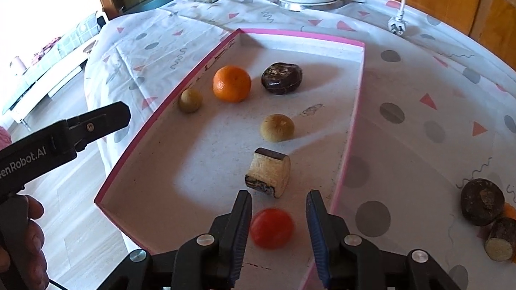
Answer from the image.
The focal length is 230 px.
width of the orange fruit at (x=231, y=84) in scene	4.0 cm
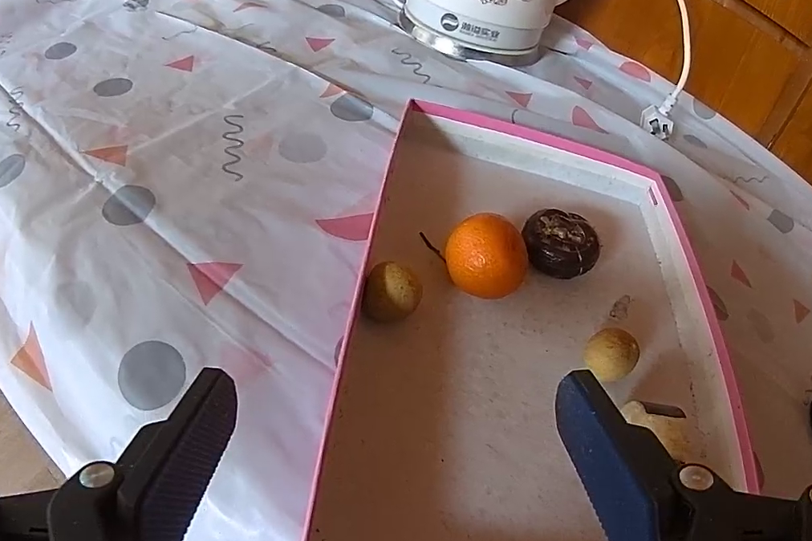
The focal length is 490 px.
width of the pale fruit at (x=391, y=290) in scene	2.4 cm
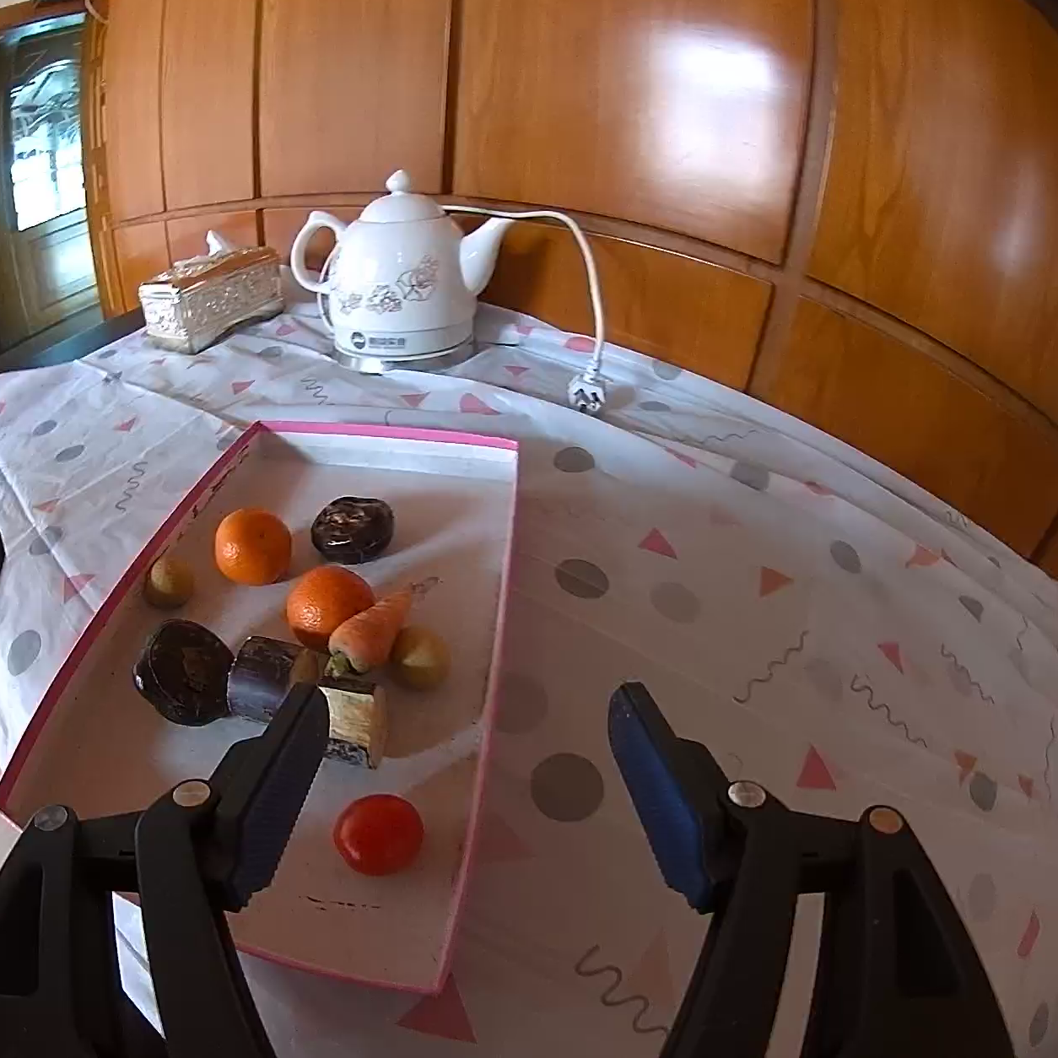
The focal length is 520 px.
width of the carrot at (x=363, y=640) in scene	2.1 cm
